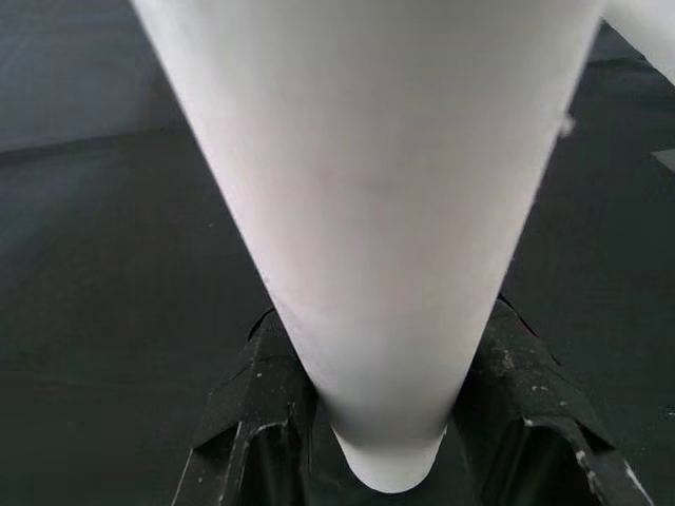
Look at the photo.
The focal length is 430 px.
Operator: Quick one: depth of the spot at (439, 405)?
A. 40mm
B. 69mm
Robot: B. 69mm
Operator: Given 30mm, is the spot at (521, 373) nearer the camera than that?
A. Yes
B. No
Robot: B. No
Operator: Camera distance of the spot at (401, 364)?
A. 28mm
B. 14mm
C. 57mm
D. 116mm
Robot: C. 57mm
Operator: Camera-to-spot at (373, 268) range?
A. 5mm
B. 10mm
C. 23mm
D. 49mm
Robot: D. 49mm
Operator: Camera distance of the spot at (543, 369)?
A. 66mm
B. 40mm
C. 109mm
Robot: A. 66mm
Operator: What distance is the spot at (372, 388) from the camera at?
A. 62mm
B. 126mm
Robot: A. 62mm
